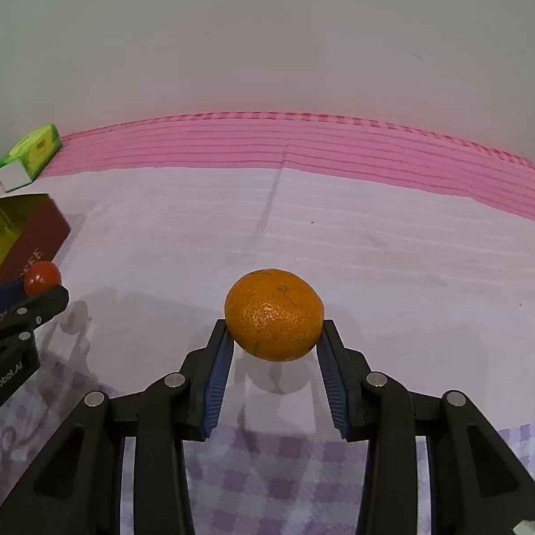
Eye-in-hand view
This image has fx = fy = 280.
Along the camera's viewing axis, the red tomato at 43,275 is 5 in out.
